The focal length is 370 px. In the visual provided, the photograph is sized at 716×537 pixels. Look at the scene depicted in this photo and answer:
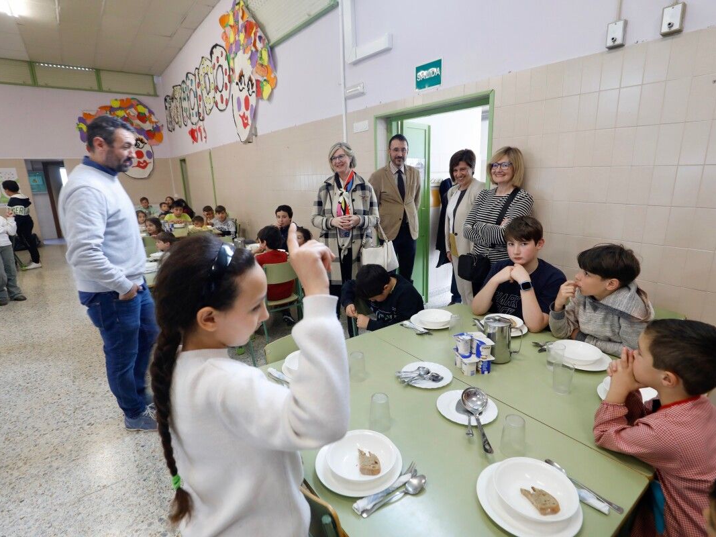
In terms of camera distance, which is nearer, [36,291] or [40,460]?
[40,460]

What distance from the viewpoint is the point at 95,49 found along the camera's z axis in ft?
24.9

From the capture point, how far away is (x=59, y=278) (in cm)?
614

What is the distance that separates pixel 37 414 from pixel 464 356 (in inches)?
114

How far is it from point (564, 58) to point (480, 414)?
2219 millimetres

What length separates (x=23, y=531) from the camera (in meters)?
1.70

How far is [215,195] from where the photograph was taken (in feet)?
25.5

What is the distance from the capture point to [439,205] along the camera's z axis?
4417 mm

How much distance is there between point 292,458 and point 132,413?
6.57ft

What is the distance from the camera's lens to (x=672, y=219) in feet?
6.39

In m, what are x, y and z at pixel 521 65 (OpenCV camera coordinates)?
(1.10, -1.36, 2.43)

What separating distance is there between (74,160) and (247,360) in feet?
29.7

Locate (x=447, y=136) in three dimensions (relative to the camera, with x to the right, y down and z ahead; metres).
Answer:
(1.14, -1.66, 4.58)

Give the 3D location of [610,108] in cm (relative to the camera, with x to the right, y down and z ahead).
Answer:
(147, -93, 208)

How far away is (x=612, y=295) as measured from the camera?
155 centimetres

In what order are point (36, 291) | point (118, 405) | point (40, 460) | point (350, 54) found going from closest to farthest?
point (40, 460) → point (118, 405) → point (350, 54) → point (36, 291)

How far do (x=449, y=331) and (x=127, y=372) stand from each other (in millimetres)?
1834

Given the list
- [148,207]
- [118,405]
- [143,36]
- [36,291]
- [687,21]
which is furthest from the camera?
[148,207]

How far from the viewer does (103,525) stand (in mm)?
1706

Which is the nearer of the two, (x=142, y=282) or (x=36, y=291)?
(x=142, y=282)

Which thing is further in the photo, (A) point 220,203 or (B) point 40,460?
(A) point 220,203

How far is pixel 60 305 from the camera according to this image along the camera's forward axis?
4.79 meters

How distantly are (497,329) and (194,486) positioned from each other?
1141 millimetres
